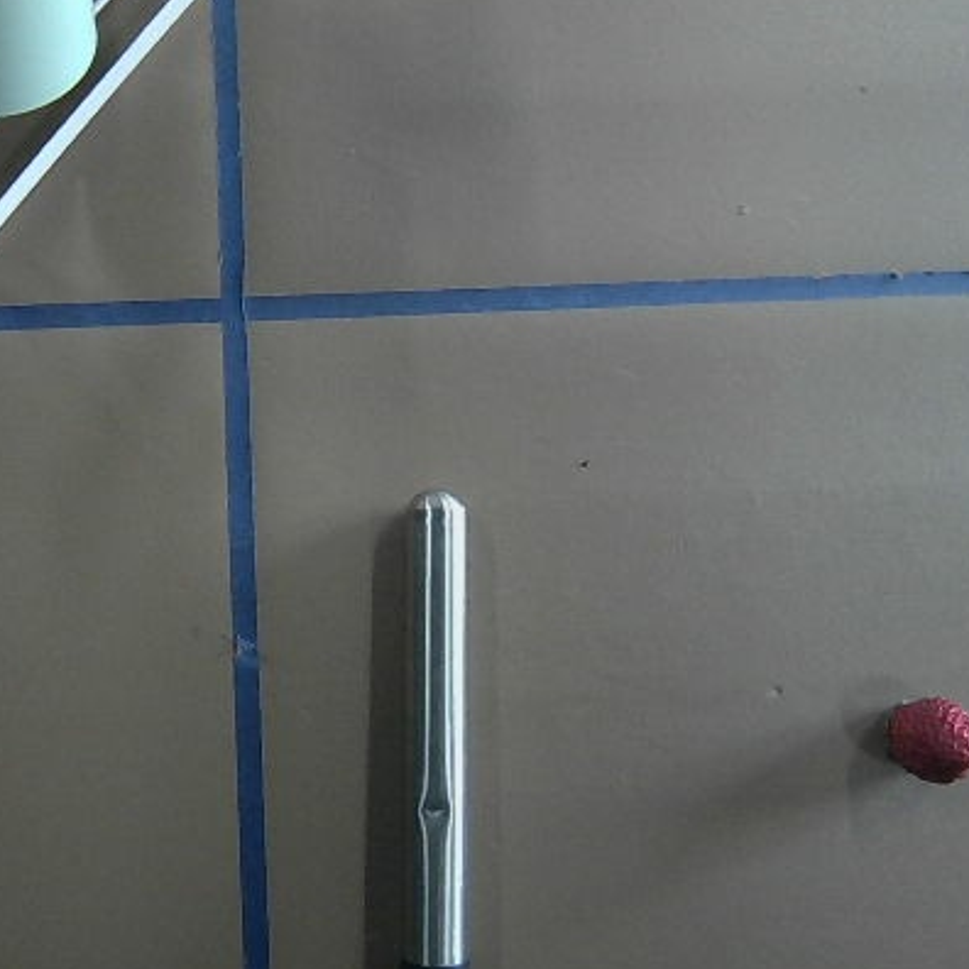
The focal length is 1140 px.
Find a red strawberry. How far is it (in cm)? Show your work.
Location: (935, 737)
Edges: (934, 698), (934, 781)
Span in pixels = 781 - 698 = 83 px
True span ≈ 3.0 cm
Depth = focal length * true span / span in pixels = 1140 * 3.0 / 83 = 41.2 cm
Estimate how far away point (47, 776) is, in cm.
43.4
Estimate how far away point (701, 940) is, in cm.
43.4
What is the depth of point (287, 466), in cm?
44.6
